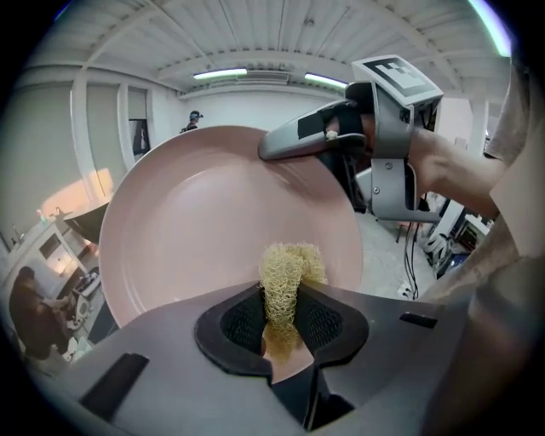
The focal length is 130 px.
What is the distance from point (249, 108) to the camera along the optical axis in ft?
10.180

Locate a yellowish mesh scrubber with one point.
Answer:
[285,281]

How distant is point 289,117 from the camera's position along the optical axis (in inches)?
130.85

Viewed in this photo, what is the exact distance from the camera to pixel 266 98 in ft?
9.696

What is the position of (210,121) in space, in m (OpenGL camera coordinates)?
(-2.021, 2.915, -3.134)

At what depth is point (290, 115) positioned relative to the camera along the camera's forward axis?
3296mm

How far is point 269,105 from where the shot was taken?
3087 mm

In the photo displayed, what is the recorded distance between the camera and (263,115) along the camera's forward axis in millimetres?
3258

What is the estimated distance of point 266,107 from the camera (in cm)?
312.8

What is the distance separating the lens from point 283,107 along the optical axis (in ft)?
10.331
